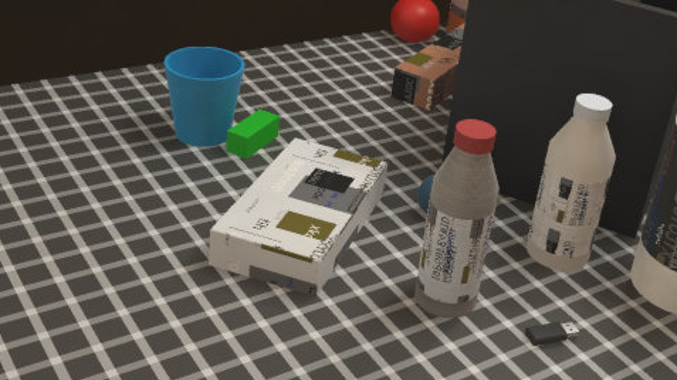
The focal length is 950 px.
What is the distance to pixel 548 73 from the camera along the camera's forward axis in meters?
0.842

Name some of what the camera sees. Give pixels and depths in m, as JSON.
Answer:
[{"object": "box", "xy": [429, 73], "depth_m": 1.053}, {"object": "block", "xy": [253, 133], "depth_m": 0.933}, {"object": "bottle", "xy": [574, 187], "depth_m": 0.780}]

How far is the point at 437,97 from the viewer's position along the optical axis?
106.6cm

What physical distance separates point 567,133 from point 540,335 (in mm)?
168

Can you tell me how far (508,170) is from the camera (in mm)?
907

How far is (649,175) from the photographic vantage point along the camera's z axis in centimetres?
84.0

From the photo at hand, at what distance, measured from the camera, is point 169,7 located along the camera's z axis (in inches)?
51.39

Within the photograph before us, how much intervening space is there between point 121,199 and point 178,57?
0.545 ft

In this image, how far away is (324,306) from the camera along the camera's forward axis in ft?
2.489

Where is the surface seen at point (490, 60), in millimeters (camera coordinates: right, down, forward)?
(140, -120, 864)

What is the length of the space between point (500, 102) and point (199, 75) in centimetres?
30.6

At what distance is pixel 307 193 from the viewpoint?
2.716 ft

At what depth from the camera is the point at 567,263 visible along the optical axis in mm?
820

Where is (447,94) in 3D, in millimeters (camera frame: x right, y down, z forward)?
(126, -111, 1090)
